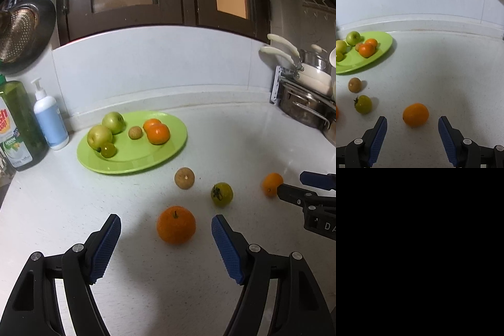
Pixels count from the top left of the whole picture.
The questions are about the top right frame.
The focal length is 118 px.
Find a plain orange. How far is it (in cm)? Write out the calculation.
Location: (415, 114)
Opposite edges: (403, 121), (427, 109)
Apparent size = sqrt((427 - 403)^2 + (121 - 109)^2) = 27 px
True size ≈ 3.6 cm
Depth = focal length * true size / apparent size = 118 * 3.6 / 27 = 15.7 cm
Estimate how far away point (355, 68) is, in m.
0.236
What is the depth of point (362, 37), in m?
0.364
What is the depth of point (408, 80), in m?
0.229
